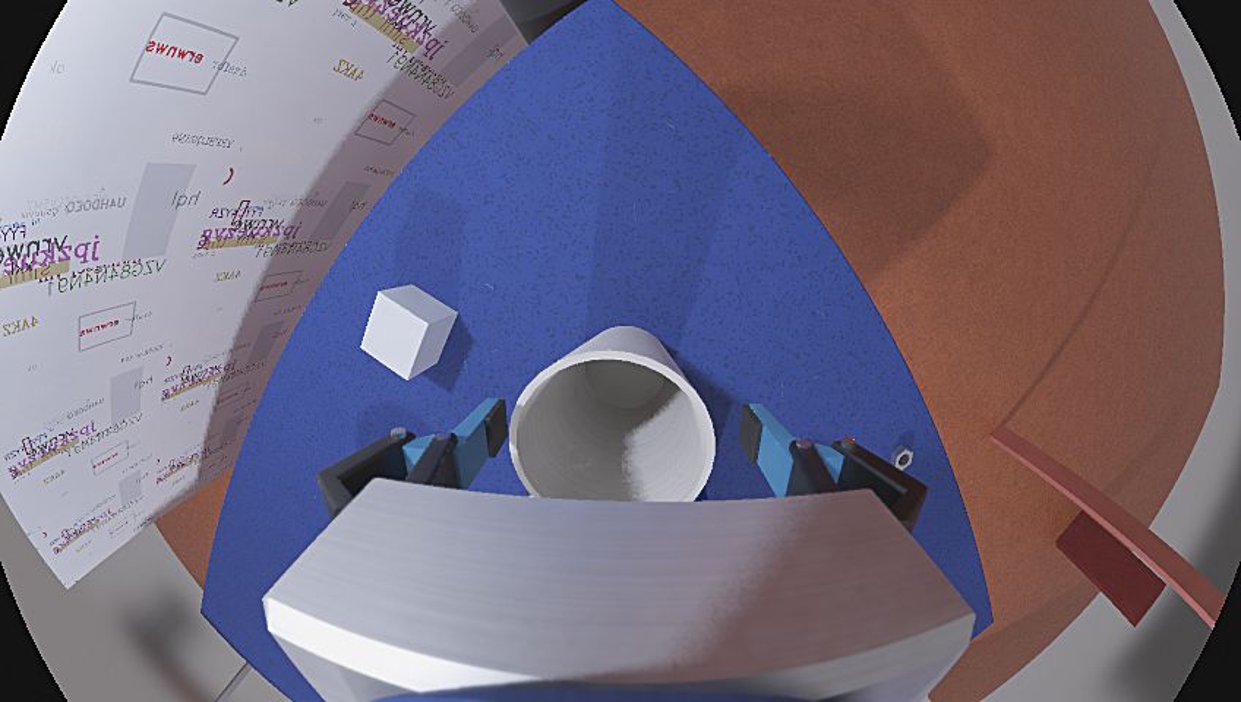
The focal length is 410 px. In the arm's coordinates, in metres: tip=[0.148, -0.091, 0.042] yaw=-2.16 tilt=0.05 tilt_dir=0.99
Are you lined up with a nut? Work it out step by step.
Nut: at (899, 455)
Spot straight below the gripper: (634, 347)
Gap right in the picture: about 0.205 m
Gap up in the picture: about -0.077 m
Picture right, in the arm's axes = (cos(yaw), sin(yaw)) = (cos(-2.16), sin(-2.16)) = (-0.556, -0.831)
Picture up, in the arm's axes = (-sin(yaw), cos(yaw)) = (0.831, -0.556)
Move = gap right * picture right + gap up * picture up = 0.205 * (-0.556, -0.831) + (-0.077) * (0.831, -0.556) = (-0.178, -0.128) m
Goal = tip + move = (0.148, -0.091) + (-0.178, -0.128) = (-0.030, -0.219) m
Length of the move = sqrt((-0.178)^2 + (-0.128)^2) = 0.219 m
Lined up (within 0.02 m)? 0.219 >= 0.02, so no
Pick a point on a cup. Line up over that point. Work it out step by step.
Cup: at (612, 424)
Spot straight below the gripper: (634, 347)
Gap right in the picture: about -0.011 m
Gap up in the picture: about -0.042 m
Picture right, in the arm's axes = (cos(yaw), sin(yaw)) = (cos(-2.16), sin(-2.16)) = (-0.556, -0.831)
Picture up, in the arm's axes = (-sin(yaw), cos(yaw)) = (0.831, -0.556)
Move = gap right * picture right + gap up * picture up = -0.011 * (-0.556, -0.831) + (-0.042) * (0.831, -0.556) = (-0.029, 0.032) m
Goal = tip + move = (0.148, -0.091) + (-0.029, 0.032) = (0.119, -0.059) m
Length of the move = sqrt((-0.029)^2 + 0.032^2) = 0.043 m
Lined up already (within 0.02 m)? 0.043 >= 0.02, so no
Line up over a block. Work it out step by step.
Block: at (407, 329)
Spot straight below the gripper: (634, 347)
Gap right in the picture: about -0.132 m
Gap up in the picture: about 0.016 m
Picture right, in the arm's axes = (cos(yaw), sin(yaw)) = (cos(-2.16), sin(-2.16)) = (-0.556, -0.831)
Picture up, in the arm's axes = (-sin(yaw), cos(yaw)) = (0.831, -0.556)
Move = gap right * picture right + gap up * picture up = -0.132 * (-0.556, -0.831) + 0.016 * (0.831, -0.556) = (0.087, 0.101) m
Goal = tip + move = (0.148, -0.091) + (0.087, 0.101) = (0.235, 0.010) m
Length of the move = sqrt(0.087^2 + 0.101^2) = 0.133 m
Lined up already (within 0.02 m)? 0.133 >= 0.02, so no
